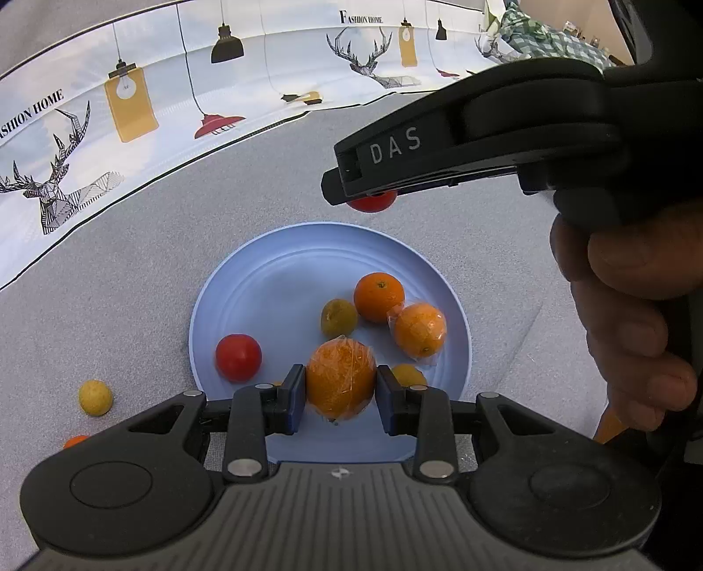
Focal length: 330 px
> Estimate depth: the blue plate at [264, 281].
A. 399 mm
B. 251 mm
B
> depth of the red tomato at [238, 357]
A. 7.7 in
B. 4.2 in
A
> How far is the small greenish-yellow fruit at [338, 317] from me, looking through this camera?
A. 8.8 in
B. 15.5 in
A
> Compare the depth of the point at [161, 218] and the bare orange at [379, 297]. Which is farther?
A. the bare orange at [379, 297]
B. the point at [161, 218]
B
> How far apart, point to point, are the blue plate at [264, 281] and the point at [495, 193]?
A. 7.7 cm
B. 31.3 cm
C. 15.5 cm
B
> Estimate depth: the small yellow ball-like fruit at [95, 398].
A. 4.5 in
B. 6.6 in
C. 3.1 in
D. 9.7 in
B
